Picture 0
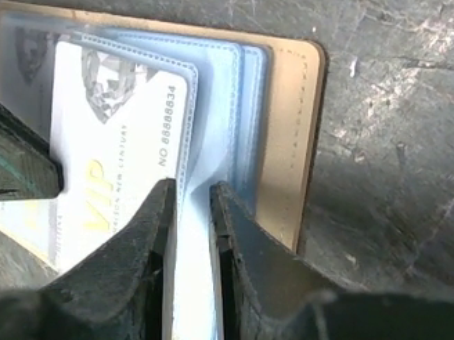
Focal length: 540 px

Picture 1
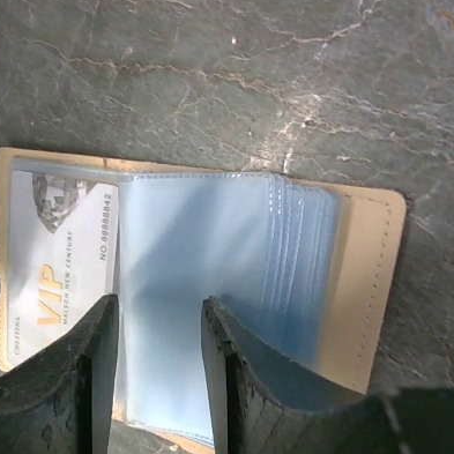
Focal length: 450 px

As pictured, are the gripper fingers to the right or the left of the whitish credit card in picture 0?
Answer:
Right
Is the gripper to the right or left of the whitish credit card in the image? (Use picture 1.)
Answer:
Right
